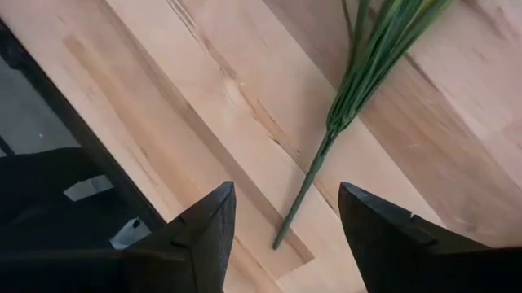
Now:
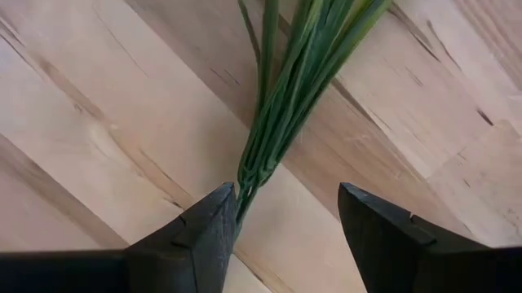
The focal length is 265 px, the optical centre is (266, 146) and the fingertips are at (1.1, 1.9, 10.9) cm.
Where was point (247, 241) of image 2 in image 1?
[325, 173]
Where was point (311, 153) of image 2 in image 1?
[382, 111]
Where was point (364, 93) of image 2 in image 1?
[432, 66]
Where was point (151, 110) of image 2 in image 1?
[268, 73]
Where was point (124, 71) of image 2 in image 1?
[254, 46]
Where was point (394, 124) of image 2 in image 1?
[456, 93]
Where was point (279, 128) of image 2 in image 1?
[360, 88]
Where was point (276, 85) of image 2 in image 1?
[361, 58]
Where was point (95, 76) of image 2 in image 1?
[235, 49]
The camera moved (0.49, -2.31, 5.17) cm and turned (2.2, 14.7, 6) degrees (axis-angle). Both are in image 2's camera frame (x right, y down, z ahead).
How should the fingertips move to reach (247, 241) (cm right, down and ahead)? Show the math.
Match in image 1: (325, 173)
Lens distortion: small
With the camera's turn undone = (325, 173) rotated by (-2.2, -14.7, -6) degrees = (259, 180)
Shift in y = 180 - 241 = -61 px
Pixels from centre = 180 - 146 = 34 px
Depth = (focal length * move down - pixels from centre * move ahead) / shift = (265 * (-2.31) - 34 * 5.17) / (-61) = (-612.15 - 175.78) / (-61) = -787.93 / (-61) = 12.9 cm
Right of the camera = (x - centre x) * depth / focal length = (247 - 266) * 12.9 / 265 = -0.9 cm
Down from the camera = (y - centre y) * depth / focal length = (241 - 146) * 12.9 / 265 = 4.6 cm
From the fingertips = (right, down, depth) - fingertips = (-0.9, 4.6, 12.9) - (1.1, 1.9, 10.9) = (-2.0, 2.7, 2.0) cm
Between the fingers? no
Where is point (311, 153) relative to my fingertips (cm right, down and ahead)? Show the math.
Match in image 1: (382, 111)
Lens distortion: small
With the camera's turn undone = (382, 111) rotated by (-2.2, -14.7, -6) degrees = (304, 116)
Shift in y = 116 - 153 = -37 px
Pixels from centre = 116 - 146 = -30 px
Depth = (focal length * move down - pixels from centre * move ahead) / shift = (265 * (-2.31) - (-30) * 5.17) / (-37) = (-612.15 - (-155.1)) / (-37) = -457.05 / (-37) = 12.4 cm
Right of the camera = (x - centre x) * depth / focal length = (311 - 266) * 12.4 / 265 = 2.1 cm
Down from the camera = (y - centre y) * depth / focal length = (153 - 146) * 12.4 / 265 = 0.3 cm
From the fingertips = (right, down, depth) - fingertips = (2.1, 0.3, 12.4) - (1.1, 1.9, 10.9) = (1.0, -1.6, 1.5) cm
Between the fingers? no
